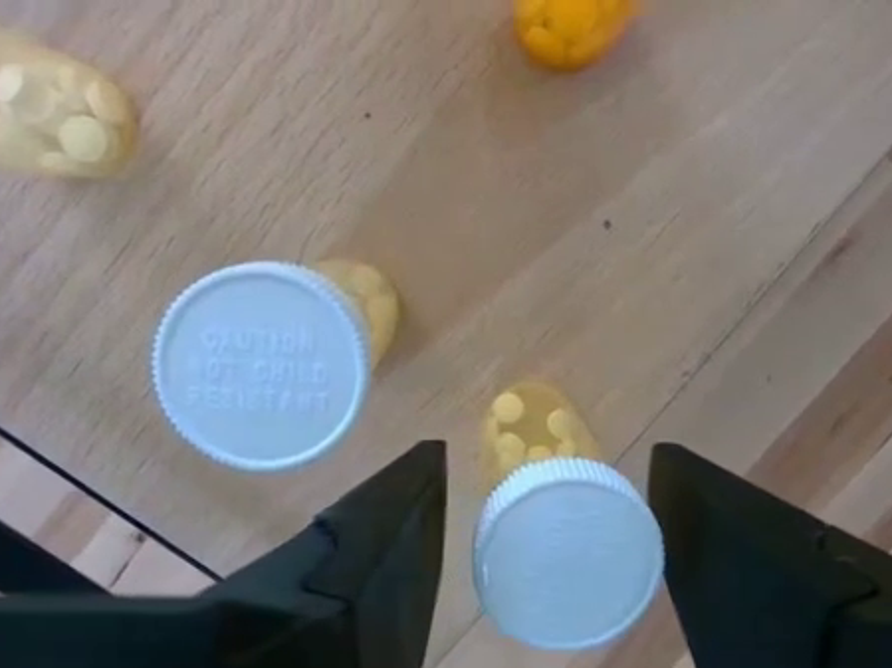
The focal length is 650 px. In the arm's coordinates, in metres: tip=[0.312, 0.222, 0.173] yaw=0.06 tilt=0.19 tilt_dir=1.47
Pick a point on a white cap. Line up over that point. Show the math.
White cap: pixel (569, 556)
Spot straight below the gripper: (561, 474)
Gap right in the image ≈ -0.002 m
Gap up in the image ≈ -0.002 m
Image right, in the arm's axes = (cos(yaw), sin(yaw)) = (cos(0.06), sin(0.06)) = (0.998, 0.060)
Image up, in the arm's axes = (-sin(yaw), cos(yaw)) = (-0.060, 0.998)
Move = gap right * image right + gap up * image up = -0.002 * (0.998, 0.060) + (-0.002) * (-0.060, 0.998) = (-0.002, -0.002) m
Goal = tip + move = (0.312, 0.222) + (-0.002, -0.002) = (0.310, 0.220) m
Length of the move = sqrt((-0.002)^2 + (-0.002)^2) = 0.003 m
Lined up already (within 0.02 m)? 0.003 < 0.02, so yes
